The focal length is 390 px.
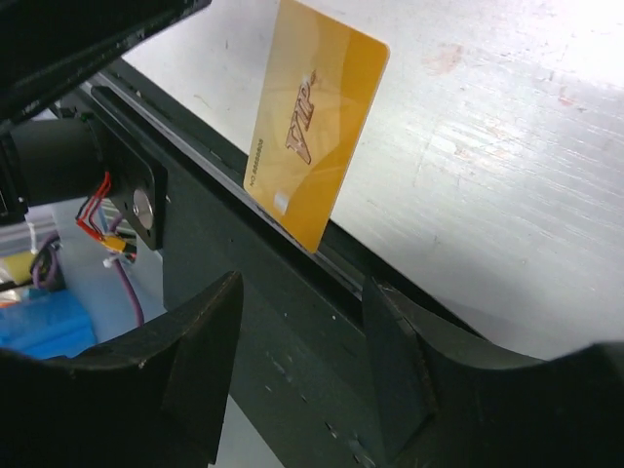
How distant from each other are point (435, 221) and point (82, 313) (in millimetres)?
607

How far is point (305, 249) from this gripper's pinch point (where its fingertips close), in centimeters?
2.7

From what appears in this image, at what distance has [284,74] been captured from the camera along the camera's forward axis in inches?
5.92

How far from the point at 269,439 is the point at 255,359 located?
57 mm

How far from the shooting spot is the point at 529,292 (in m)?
0.103

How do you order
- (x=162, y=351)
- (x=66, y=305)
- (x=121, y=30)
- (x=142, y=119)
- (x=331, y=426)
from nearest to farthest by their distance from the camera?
(x=162, y=351)
(x=121, y=30)
(x=331, y=426)
(x=142, y=119)
(x=66, y=305)

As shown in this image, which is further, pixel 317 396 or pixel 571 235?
pixel 317 396

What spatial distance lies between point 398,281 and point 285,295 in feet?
0.226

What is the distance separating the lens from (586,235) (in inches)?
3.56

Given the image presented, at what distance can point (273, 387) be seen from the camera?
0.712ft

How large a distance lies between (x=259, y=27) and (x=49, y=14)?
7.5cm

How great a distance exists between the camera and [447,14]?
0.330 feet

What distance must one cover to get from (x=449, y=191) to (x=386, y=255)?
0.112ft

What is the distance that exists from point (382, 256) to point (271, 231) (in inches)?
2.75

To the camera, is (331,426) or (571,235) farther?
(331,426)

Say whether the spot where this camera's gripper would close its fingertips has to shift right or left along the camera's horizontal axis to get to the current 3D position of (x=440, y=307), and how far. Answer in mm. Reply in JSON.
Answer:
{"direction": "right", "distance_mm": 46}

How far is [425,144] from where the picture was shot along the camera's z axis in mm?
115

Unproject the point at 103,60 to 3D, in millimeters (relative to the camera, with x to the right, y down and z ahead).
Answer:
(-64, -53, 117)

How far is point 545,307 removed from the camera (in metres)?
0.101

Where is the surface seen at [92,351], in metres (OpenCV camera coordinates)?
(-0.042, 0.023, 0.074)

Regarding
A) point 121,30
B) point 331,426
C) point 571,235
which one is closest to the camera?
point 571,235

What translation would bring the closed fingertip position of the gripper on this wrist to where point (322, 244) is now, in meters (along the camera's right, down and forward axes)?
(0.008, -0.014, 0.013)

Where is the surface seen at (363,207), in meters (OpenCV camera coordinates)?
(0.019, -0.009, 0.139)

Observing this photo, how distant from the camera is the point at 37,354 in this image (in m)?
0.530

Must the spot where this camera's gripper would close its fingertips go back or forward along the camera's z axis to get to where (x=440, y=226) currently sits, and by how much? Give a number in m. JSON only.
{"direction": "back", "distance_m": 0.031}

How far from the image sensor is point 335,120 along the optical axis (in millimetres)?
138
